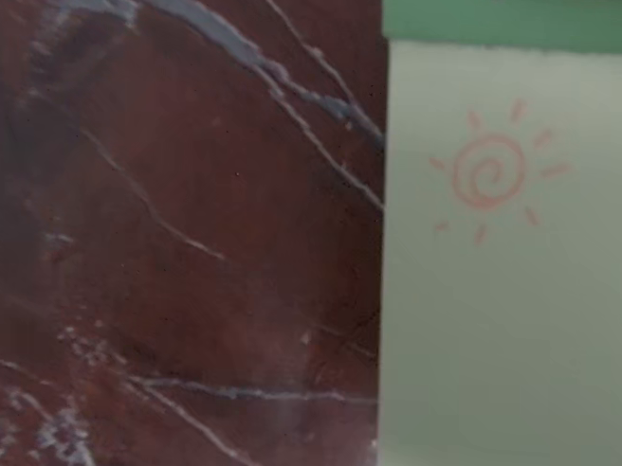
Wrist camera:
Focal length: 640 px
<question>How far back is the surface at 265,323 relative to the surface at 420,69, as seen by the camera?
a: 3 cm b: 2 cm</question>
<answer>a</answer>
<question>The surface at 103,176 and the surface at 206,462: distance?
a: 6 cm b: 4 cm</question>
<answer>a</answer>
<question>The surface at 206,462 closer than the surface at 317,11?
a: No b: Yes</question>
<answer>a</answer>
